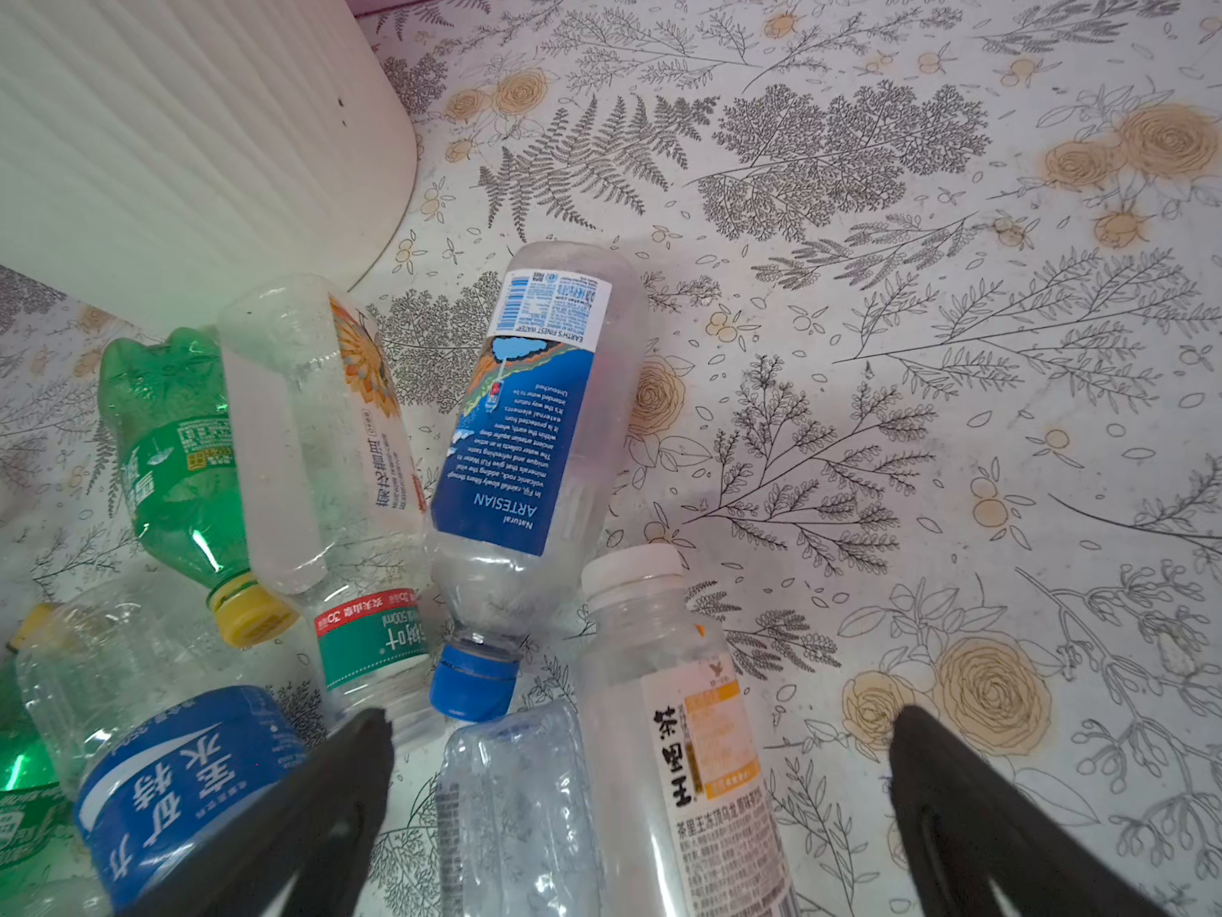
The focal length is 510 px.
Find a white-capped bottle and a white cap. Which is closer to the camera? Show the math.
White-capped bottle: pixel (693, 857), depth ≈ 14.7 cm
White cap: pixel (647, 562), depth ≈ 18.7 cm
Depths: 14.7 < 18.7
Closer to the camera: white-capped bottle
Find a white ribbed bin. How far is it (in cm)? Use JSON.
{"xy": [163, 150], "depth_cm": 21.9}
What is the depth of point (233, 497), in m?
0.23
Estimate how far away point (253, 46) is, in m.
0.23
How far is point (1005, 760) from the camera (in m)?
0.19
